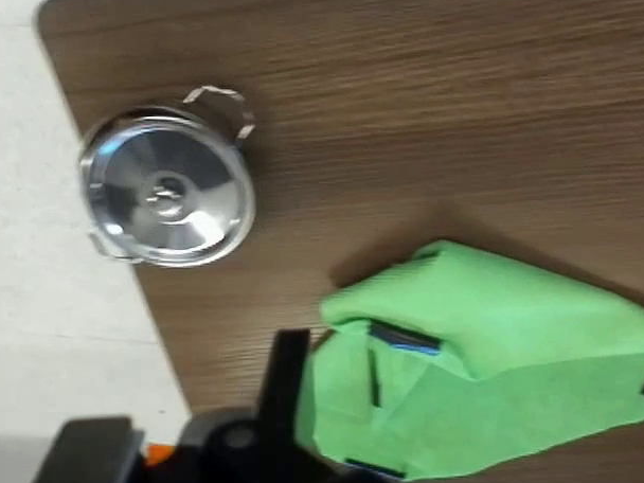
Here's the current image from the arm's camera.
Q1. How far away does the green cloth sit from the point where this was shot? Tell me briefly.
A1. 56.1 centimetres from the camera.

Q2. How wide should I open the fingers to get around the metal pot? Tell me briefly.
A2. The metal pot: about 10.1 centimetres.

